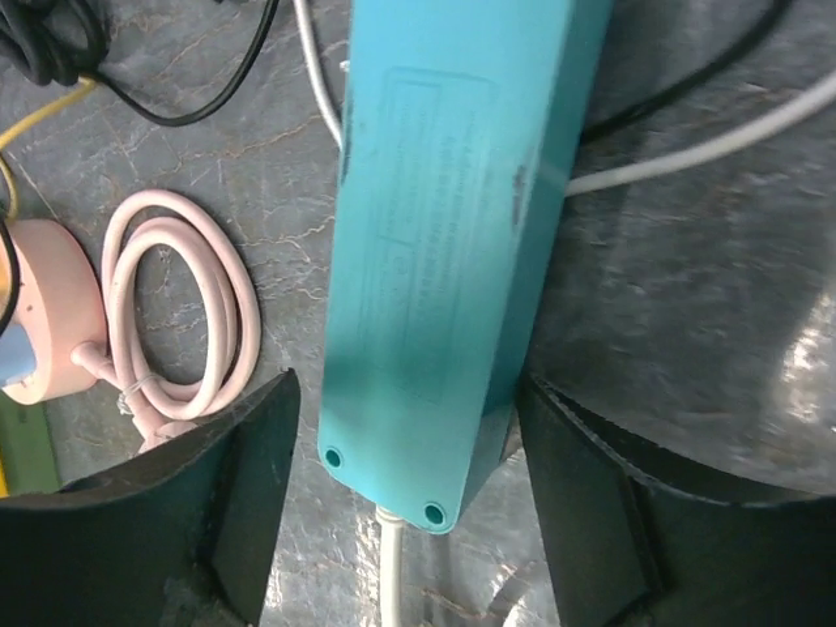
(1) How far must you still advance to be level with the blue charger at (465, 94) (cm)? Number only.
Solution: 2.0
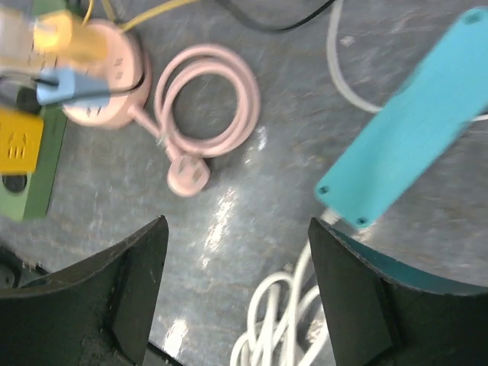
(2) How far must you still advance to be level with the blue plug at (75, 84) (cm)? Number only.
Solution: 14.6
